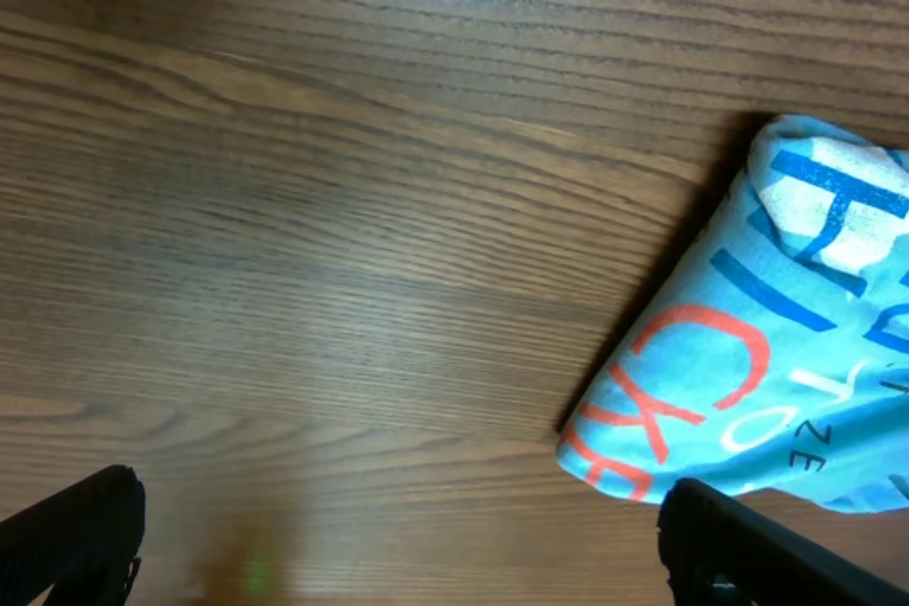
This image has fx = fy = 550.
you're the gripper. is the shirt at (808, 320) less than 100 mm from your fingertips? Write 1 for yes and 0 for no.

0

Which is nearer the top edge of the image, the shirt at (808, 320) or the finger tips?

the shirt at (808, 320)

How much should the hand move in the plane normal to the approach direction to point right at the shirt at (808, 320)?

right: 173 mm / down: 36 mm

